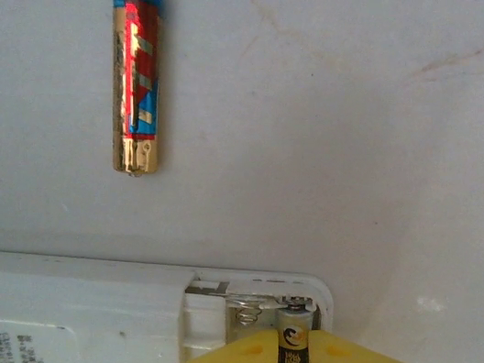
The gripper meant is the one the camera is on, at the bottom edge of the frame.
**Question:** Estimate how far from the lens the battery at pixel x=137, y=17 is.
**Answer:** Roughly 8 cm.

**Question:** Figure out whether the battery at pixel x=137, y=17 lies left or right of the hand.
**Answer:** Left.

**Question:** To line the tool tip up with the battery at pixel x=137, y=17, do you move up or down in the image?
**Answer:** Up.

